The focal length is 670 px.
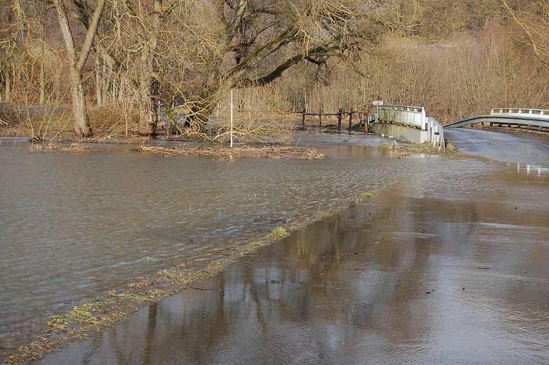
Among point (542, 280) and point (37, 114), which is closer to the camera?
point (542, 280)

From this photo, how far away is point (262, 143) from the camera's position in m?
27.2

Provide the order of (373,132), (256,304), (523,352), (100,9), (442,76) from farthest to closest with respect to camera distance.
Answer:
1. (442,76)
2. (373,132)
3. (100,9)
4. (256,304)
5. (523,352)

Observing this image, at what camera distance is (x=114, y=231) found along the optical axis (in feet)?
30.8

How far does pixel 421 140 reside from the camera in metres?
28.2

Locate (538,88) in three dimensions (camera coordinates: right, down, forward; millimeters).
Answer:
(19817, -7087, 50312)

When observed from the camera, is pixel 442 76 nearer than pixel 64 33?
No

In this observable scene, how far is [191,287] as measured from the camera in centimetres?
664

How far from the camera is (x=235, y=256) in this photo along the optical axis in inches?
315

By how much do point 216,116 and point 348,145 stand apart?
603 centimetres

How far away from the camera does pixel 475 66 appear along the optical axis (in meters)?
54.2

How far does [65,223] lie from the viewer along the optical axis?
9.89 m

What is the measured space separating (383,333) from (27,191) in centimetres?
953

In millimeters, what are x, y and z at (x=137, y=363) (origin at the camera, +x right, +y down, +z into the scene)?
(-948, 1256, 4637)

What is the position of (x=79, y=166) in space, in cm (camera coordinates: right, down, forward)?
(-516, -43, 1770)

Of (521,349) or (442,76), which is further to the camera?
(442,76)

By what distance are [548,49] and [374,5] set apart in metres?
15.5

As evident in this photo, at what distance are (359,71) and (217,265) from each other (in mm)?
23771

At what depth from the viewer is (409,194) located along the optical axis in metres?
13.5

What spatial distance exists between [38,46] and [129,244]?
21411 millimetres

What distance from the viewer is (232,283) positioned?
679 centimetres

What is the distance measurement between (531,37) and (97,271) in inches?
1365

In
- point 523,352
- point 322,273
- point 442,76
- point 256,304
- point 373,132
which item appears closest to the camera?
point 523,352
